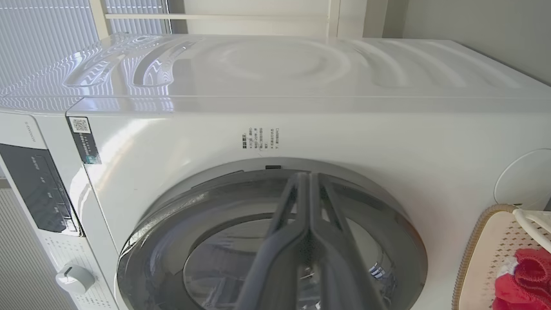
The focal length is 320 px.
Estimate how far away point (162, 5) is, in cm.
100.7
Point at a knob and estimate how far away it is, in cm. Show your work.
Location: (74, 278)
Endpoints: (63, 267), (86, 291)
Apparent span = √((86 − 63)² + (291 − 267)²) = 33 px
Physical span ≈ 5.4 cm
Depth = focal length × physical span / apparent span = 320 × 5.4 / 33 = 52.4 cm
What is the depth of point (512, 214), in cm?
41.9
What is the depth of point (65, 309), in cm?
163.7
